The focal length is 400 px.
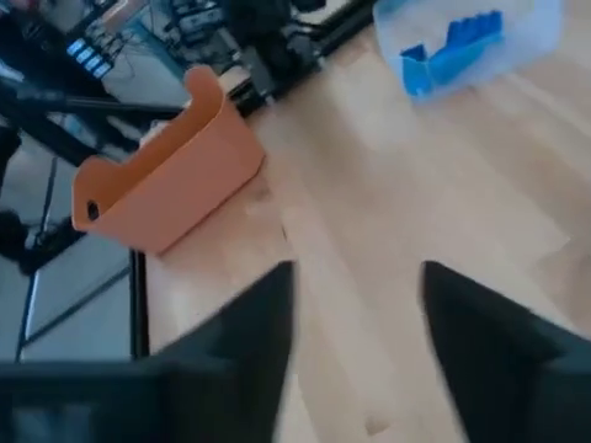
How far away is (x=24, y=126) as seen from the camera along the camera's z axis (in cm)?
59.8

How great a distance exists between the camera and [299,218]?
0.498m

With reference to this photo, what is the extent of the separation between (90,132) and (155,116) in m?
0.107

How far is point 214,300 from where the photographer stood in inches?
19.71

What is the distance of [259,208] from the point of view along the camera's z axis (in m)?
0.545

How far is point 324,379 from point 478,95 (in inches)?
14.09

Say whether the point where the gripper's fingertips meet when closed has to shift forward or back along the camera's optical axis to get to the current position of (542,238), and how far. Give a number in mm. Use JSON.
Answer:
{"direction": "forward", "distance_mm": 226}

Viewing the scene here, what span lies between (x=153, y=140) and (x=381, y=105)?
1.158 feet

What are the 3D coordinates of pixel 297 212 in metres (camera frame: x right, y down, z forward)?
(0.003, -0.012, 0.505)

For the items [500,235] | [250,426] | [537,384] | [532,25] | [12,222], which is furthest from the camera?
[12,222]

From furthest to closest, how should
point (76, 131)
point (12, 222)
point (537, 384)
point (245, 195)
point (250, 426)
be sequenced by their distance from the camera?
point (12, 222), point (76, 131), point (245, 195), point (250, 426), point (537, 384)

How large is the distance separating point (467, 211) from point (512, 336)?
0.347m

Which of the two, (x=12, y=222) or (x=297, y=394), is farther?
(x=12, y=222)

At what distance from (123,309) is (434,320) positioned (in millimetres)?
566

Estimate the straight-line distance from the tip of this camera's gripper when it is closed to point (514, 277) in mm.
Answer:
282

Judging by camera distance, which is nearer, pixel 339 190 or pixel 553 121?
pixel 553 121

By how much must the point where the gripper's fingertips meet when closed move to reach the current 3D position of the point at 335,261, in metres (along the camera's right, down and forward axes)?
(0.028, 0.025, 0.326)

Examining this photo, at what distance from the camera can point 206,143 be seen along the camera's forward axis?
501mm

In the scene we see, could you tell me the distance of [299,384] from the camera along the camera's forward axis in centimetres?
38.4

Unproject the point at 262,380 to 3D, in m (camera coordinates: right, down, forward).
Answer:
(-0.007, 0.035, 0.089)

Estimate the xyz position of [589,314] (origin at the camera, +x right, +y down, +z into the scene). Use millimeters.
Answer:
(222, 70, 288)

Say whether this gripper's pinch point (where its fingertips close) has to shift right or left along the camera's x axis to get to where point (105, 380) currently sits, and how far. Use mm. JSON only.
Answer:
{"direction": "left", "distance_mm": 33}

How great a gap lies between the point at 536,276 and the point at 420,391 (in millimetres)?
136

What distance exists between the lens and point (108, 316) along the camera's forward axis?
0.589 metres

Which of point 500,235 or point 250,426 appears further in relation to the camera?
point 500,235

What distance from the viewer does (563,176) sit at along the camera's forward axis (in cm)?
35.2

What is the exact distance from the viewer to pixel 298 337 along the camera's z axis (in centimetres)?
41.0
